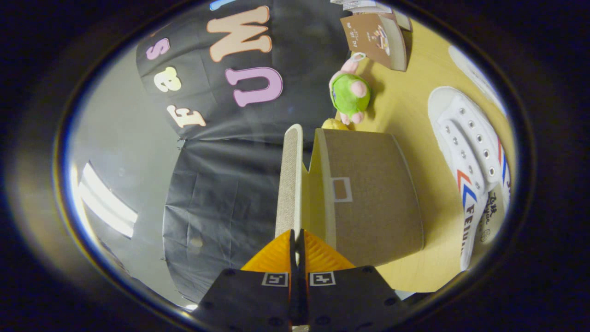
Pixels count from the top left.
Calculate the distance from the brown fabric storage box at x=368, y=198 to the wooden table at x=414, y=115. Around 193 mm.
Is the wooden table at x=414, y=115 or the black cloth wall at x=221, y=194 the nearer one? The wooden table is closer.
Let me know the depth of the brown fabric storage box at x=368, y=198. Somewhere near 190 mm.
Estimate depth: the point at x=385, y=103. 279 mm from the camera.
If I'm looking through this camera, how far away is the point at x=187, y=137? 1222 mm from the camera.
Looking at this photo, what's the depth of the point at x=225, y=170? The camera is 1004 mm from the point at x=225, y=170.
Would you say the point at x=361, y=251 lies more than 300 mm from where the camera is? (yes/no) No.
